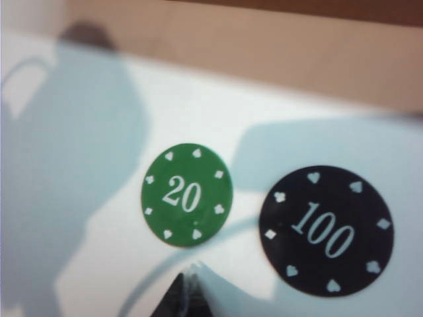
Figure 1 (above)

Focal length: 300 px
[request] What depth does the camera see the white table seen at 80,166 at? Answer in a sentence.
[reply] The white table seen at 80,166 sits about 13.9cm away.
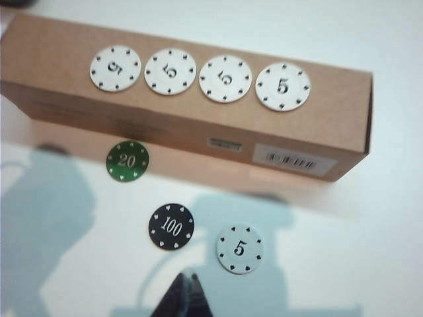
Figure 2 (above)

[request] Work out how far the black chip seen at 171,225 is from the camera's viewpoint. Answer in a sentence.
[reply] I'd say 25.4cm.
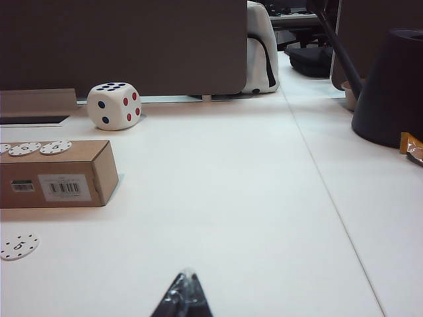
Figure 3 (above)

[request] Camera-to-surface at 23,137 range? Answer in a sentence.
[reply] That's 61.0cm.
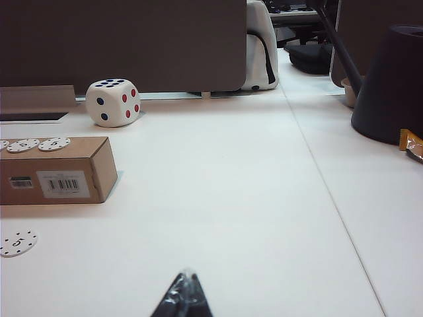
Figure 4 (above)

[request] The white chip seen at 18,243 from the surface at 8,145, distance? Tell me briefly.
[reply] Looks like 14.4cm.
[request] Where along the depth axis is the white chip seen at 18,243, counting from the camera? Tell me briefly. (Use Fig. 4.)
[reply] 32.9cm from the camera.
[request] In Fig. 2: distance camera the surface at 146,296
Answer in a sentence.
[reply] That's 23.8cm.
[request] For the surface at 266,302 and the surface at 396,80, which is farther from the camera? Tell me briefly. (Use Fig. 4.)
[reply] Probably the surface at 396,80.
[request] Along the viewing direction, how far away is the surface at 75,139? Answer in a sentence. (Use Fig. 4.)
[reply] The camera is 41.4cm from the surface at 75,139.
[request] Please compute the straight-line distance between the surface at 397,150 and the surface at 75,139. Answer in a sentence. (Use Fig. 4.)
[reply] I get 49.0cm.
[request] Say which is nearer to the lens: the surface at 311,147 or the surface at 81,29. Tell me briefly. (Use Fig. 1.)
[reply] The surface at 311,147.
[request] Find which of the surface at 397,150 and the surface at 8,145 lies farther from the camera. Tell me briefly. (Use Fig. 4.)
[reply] Farther: the surface at 397,150
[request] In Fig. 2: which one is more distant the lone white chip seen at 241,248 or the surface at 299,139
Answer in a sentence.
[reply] It would be the lone white chip seen at 241,248.
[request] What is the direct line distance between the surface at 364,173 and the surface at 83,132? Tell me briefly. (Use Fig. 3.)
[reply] 52.2cm or so.
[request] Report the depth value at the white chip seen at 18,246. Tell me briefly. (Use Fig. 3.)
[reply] Somewhere near 32.9cm.
